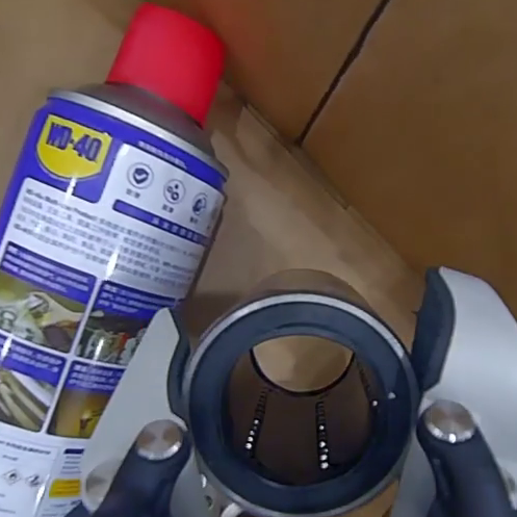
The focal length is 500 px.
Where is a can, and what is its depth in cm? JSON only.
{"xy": [107, 218], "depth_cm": 14.5}
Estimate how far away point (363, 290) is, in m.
0.223
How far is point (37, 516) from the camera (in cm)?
15.9
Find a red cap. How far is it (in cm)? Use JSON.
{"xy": [167, 54], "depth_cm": 15.8}
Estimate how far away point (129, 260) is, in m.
0.151
